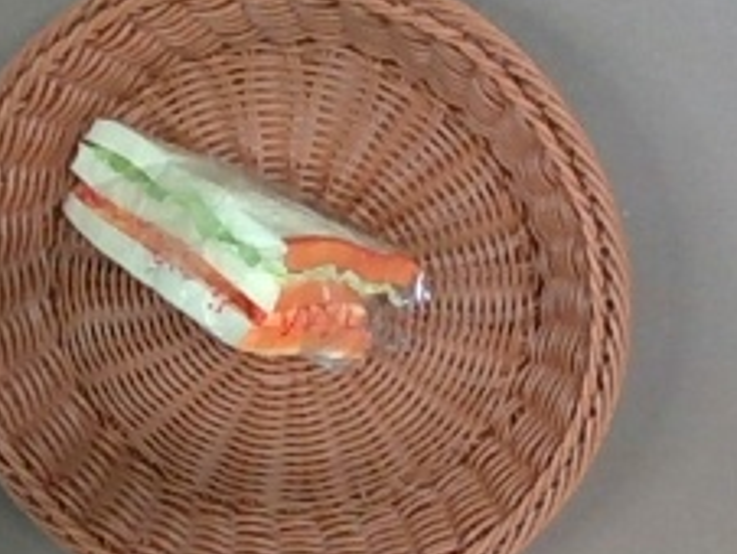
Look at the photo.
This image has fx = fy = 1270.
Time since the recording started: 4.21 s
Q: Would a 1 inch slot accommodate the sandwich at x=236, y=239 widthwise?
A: Nope
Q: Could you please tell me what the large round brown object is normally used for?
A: It is normally used for holding or carrying things such as food.
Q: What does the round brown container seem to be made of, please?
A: Woven wicker or a similar material
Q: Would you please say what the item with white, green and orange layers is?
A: It appears to be a sandwich in a clear wrapper.
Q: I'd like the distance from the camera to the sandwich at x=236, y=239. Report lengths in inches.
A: 20.2 inches
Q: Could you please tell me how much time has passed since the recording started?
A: 4.21 s
